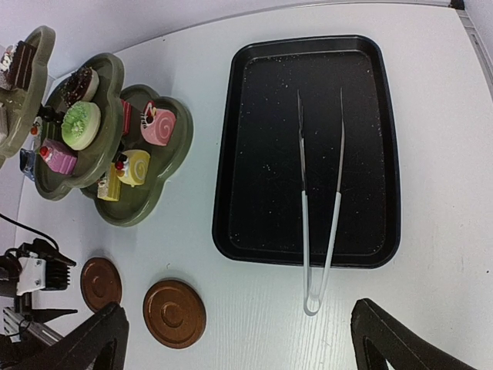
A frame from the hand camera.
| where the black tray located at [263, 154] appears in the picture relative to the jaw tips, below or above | above |
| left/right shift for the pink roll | 5.1 inches to the left |
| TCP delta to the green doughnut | 7.8 inches to the left, 1.1 inches up, 9.2 inches forward |
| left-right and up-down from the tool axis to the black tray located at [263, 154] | 1.4 inches to the right, 1.6 inches down |
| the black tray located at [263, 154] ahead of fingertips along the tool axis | 11.7 inches |
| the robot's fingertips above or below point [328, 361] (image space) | above |
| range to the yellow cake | 15.8 inches |
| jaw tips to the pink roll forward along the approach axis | 13.6 inches |
